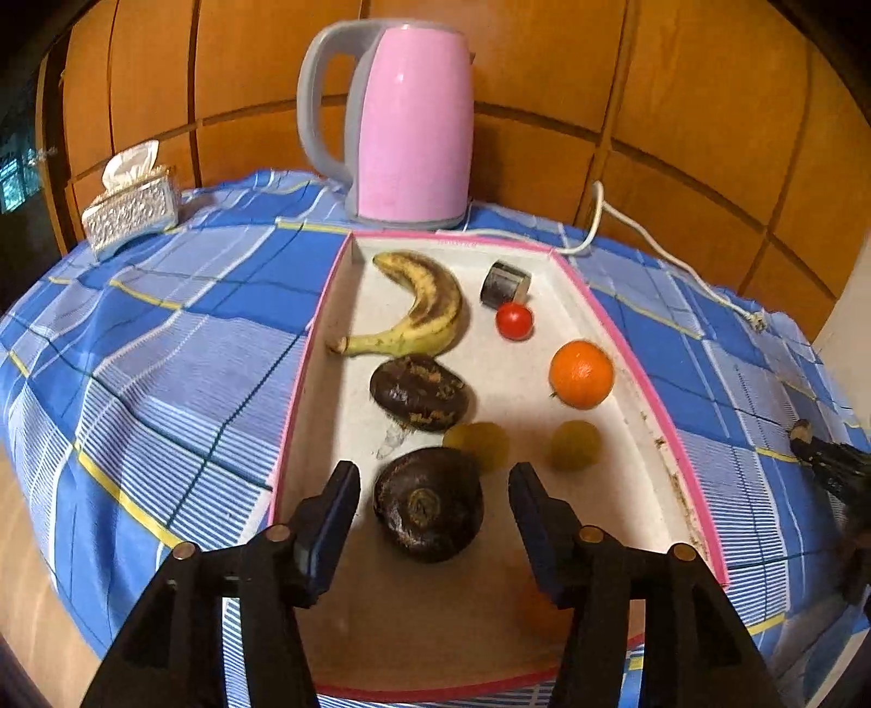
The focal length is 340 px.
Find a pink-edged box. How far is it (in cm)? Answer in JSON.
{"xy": [621, 400], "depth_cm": 18.8}
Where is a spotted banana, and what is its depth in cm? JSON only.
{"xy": [419, 307], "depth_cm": 20.4}
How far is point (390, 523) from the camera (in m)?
0.113
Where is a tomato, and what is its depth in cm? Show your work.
Position in the image: (513, 320)
Endpoints: (513, 341), (516, 302)
Size in pixels = sqrt((516 - 513)^2 + (341 - 302)^2) = 39 px
True size: about 2.6 cm
Distance = focal length * true size / size in pixels = 340 * 2.6 / 39 = 22.7 cm
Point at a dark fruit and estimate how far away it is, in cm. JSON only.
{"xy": [429, 504], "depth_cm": 11.5}
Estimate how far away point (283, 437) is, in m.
0.121
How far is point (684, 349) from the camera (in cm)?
27.0
